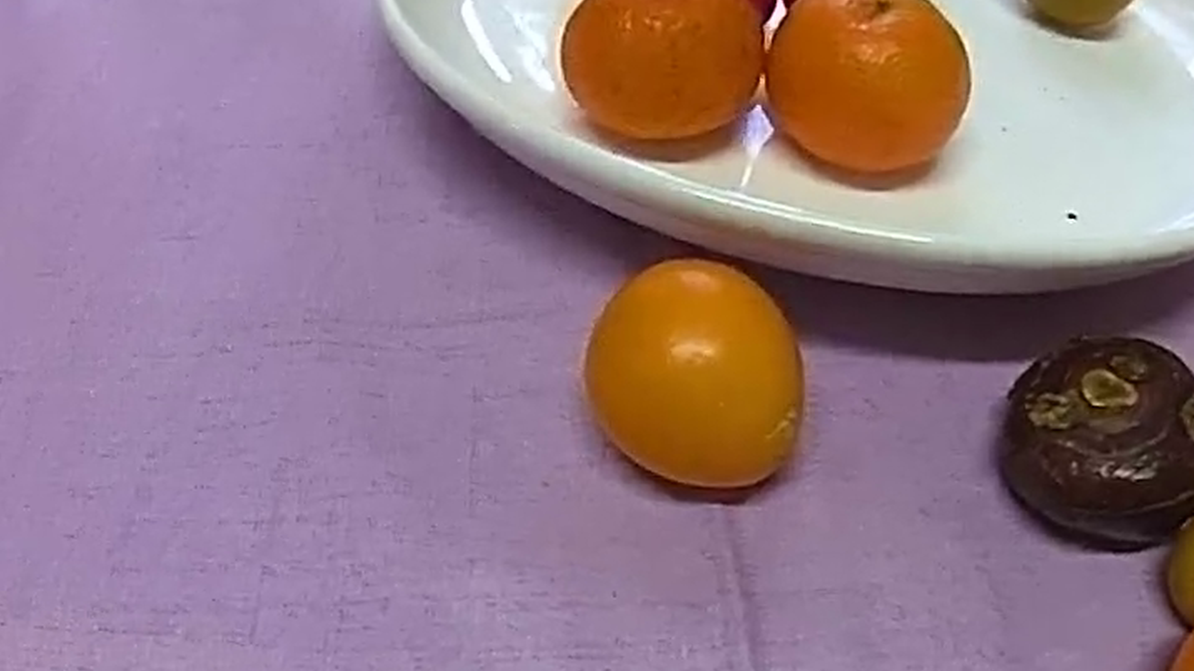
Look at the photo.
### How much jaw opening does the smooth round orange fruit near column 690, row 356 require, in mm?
Looks like 36 mm.

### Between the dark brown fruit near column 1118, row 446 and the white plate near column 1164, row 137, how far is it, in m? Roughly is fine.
Straight line: 0.13 m.

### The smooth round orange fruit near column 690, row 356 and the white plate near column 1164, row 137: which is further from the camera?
The white plate is farther.

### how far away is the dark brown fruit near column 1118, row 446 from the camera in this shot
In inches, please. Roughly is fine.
About 6 in.

